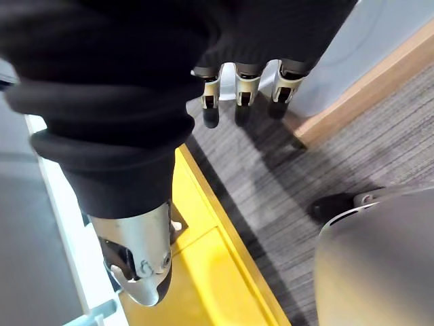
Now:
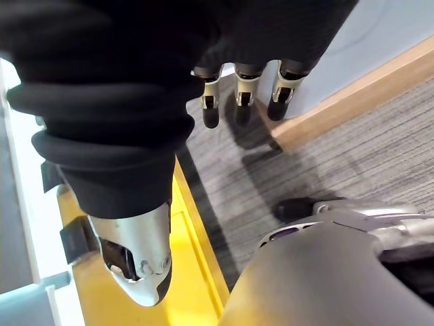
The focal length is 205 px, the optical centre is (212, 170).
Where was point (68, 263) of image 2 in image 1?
[115, 290]
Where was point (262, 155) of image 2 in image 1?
[287, 157]
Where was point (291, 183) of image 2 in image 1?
[323, 180]
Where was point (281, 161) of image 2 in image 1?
[308, 160]
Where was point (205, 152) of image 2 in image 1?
[227, 163]
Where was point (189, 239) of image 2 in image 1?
[228, 253]
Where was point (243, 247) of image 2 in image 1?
[284, 254]
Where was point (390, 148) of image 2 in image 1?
[424, 127]
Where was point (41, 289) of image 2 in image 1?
[91, 319]
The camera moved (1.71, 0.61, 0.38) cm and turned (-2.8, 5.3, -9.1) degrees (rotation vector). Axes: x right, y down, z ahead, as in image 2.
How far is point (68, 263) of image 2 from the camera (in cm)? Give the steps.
In image 1: (115, 290)
Lens distortion: small
Without the rotation = (115, 290) rotated by (2.8, -5.3, 9.1) degrees = (76, 264)
Parallax in x = 76 − 68 = 8 px, too small to triangulate
Estimated depth ≈ 54.1 cm
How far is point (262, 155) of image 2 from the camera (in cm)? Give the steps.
In image 1: (287, 157)
Lens distortion: small
Without the rotation = (287, 157) rotated by (2.8, -5.3, 9.1) degrees = (268, 158)
Parallax in x = 268 − 262 = 6 px, too small to triangulate
Estimated depth ≈ 59.7 cm
